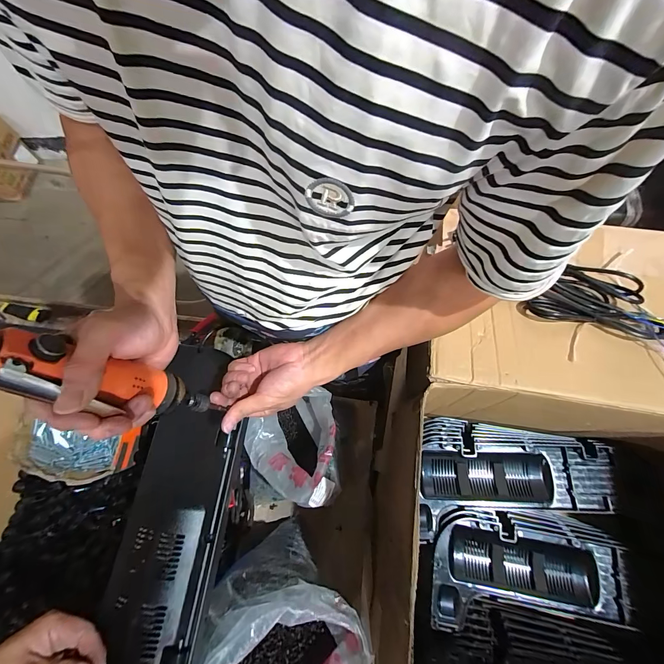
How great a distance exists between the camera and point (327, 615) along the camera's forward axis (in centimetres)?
41.7

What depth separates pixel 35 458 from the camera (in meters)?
0.56

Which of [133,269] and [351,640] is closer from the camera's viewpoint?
[133,269]

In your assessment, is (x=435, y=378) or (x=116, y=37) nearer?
(x=116, y=37)

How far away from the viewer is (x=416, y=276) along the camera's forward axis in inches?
14.26

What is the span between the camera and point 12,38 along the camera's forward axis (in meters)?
0.24

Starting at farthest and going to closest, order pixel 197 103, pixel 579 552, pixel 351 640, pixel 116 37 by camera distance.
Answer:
pixel 579 552, pixel 351 640, pixel 197 103, pixel 116 37

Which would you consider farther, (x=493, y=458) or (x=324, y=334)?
(x=493, y=458)

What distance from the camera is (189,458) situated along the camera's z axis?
453mm

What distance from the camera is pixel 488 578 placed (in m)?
0.56

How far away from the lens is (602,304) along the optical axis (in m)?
0.53

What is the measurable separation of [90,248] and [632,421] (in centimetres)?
235.7

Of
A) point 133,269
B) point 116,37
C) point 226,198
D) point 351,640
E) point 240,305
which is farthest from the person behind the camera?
point 351,640

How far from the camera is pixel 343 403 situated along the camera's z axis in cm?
78.5

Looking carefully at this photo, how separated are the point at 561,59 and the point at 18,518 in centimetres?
89.7

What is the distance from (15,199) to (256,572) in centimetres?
251.1

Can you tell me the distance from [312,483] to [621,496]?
2.015 ft

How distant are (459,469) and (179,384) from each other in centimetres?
55.3

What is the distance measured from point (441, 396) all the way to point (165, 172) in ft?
1.53

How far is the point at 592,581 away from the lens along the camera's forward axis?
0.57 meters

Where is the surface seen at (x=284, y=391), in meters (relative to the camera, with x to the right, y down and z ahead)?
(-0.057, 0.071, 0.377)

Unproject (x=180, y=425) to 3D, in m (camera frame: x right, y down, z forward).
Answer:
(-0.221, 0.137, 0.461)

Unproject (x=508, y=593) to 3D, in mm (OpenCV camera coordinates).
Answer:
(312, 463, 558)
